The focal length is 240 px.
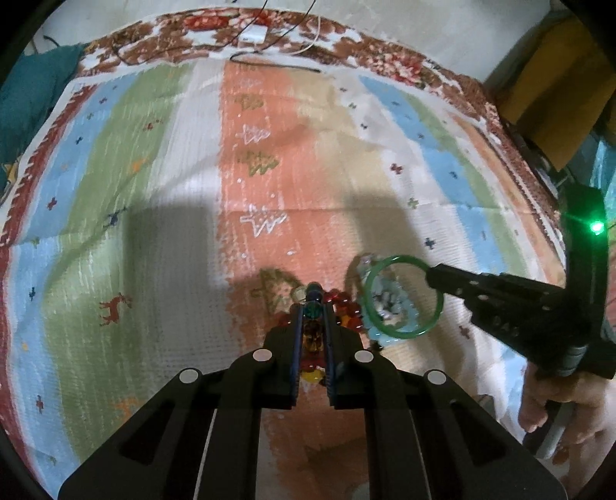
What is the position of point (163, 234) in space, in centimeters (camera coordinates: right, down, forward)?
(-12.7, -1.7, 17.4)

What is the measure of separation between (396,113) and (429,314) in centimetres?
40.3

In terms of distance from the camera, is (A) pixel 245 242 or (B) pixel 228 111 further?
(B) pixel 228 111

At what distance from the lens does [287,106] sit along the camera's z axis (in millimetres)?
304

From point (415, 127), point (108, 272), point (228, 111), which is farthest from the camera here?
point (415, 127)

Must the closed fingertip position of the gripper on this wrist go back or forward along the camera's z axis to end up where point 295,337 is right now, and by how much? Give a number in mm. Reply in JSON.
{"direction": "back", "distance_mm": 43}

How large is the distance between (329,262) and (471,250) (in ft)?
0.72

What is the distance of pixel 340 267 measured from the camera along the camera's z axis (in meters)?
0.21

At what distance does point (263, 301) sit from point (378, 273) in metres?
0.11

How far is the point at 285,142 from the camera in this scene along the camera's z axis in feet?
0.85

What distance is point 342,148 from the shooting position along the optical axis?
0.947 ft

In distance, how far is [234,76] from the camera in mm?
304

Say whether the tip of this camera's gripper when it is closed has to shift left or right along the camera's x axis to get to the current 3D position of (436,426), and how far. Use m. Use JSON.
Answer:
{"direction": "right", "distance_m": 0.033}

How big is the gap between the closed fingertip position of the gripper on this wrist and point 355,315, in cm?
6.8

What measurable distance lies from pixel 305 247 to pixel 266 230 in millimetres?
38

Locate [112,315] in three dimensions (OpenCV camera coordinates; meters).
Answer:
(-0.158, 0.049, 0.134)

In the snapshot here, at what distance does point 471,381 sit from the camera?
7.50 inches

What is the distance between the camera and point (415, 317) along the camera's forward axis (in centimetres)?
21.2

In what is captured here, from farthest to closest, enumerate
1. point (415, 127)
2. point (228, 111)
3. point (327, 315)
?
point (415, 127) → point (228, 111) → point (327, 315)

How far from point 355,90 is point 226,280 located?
0.45 metres

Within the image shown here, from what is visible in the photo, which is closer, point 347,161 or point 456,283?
point 456,283

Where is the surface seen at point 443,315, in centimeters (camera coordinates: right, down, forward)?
(14.2, 6.7, 22.1)

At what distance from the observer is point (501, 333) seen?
90 mm

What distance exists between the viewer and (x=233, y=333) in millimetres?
163

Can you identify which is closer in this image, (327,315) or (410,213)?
(327,315)

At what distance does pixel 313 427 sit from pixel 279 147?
27.9cm

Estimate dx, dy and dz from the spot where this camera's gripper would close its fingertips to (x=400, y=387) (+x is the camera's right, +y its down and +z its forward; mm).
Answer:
(26, 4, -73)
